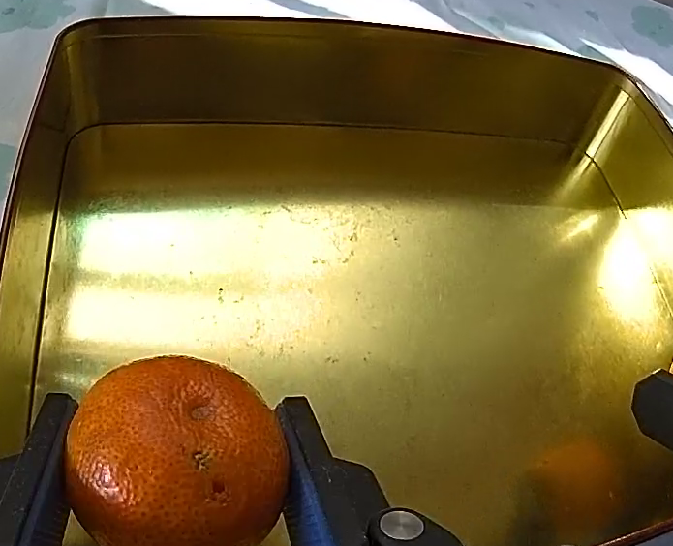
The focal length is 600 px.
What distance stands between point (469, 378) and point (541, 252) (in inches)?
2.71

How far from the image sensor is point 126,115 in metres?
0.208

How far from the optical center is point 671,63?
0.381 metres

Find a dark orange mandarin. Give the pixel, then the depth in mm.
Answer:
[179, 465], 89 mm

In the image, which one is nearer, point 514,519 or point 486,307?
point 514,519

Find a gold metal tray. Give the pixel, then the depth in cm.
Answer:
(365, 85), 22.3 cm

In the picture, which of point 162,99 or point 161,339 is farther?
point 162,99

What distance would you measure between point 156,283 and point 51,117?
0.061 metres

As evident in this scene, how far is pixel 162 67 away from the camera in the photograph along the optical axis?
19.5cm

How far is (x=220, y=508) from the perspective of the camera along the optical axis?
0.291 ft

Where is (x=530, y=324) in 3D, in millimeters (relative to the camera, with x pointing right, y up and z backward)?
(69, -18, -203)

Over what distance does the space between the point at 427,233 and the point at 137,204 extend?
0.339 ft

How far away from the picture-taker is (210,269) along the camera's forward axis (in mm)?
186

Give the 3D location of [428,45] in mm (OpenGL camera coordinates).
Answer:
(38, 85, -214)

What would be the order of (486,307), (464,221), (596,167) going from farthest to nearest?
1. (596,167)
2. (464,221)
3. (486,307)

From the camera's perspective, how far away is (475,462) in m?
0.168

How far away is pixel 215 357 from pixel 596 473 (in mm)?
129

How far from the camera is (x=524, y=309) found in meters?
0.206

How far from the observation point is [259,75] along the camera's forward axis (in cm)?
20.9
